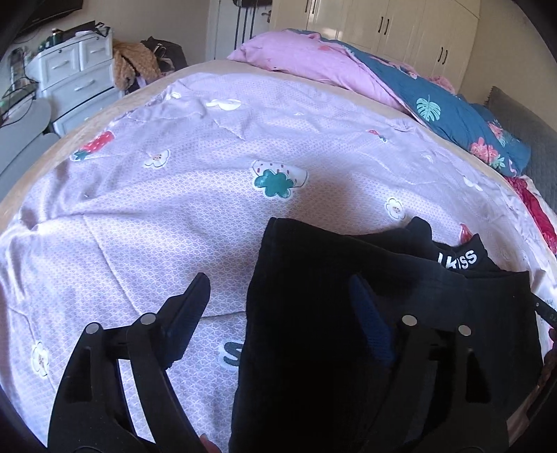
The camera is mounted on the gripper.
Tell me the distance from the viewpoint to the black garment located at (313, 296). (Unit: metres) 0.13
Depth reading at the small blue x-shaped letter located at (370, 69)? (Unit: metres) not found
